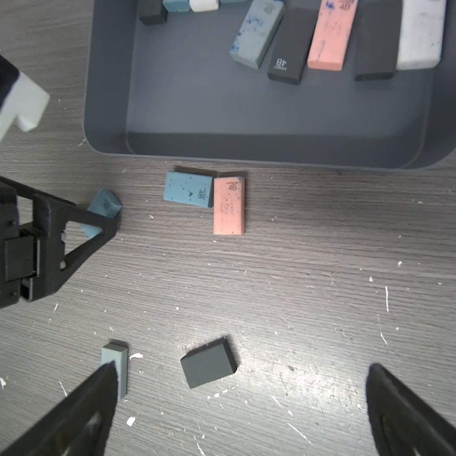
Query: To end up at the dark grey storage box at [288, 118], should the dark grey eraser at [208, 363] be nudged left or right?
Result: right
Query: In this image, should the gripper shift left or right to widen the gap between itself and the pink eraser at [228, 205]?
Result: right
Query: Look at the blue eraser at [187, 189]: is the dark grey storage box at [288, 118] to its left or its right in the photo?
Result: right
Query: Say the robot moves its gripper 20 cm forward in the direction it's pointing. Would the fingertips end up short of where they'd be level with the blue eraser at [187, 189]? (Y/N)
Result: N
Query: To drag the pink eraser at [228, 205] across to the dark grey storage box at [288, 118], does it go up or down in the image?
Result: up
